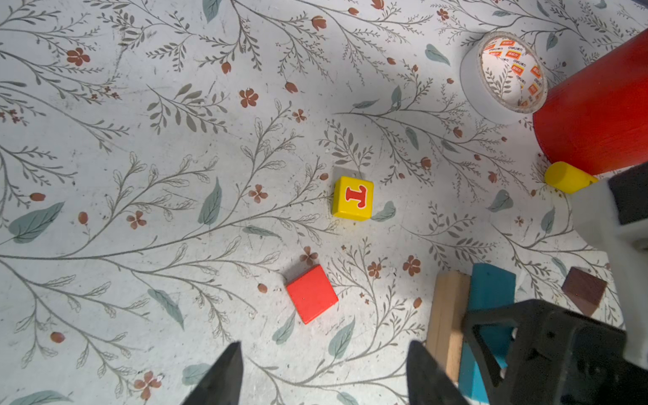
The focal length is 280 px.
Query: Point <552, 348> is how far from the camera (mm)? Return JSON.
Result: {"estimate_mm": 131}
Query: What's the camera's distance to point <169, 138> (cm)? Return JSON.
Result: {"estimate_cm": 22.2}
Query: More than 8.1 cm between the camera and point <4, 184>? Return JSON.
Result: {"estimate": true}
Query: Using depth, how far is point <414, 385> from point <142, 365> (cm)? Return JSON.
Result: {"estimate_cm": 18.8}
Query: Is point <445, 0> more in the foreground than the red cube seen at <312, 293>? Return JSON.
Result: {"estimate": false}
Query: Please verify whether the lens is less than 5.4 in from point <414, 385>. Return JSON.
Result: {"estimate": true}
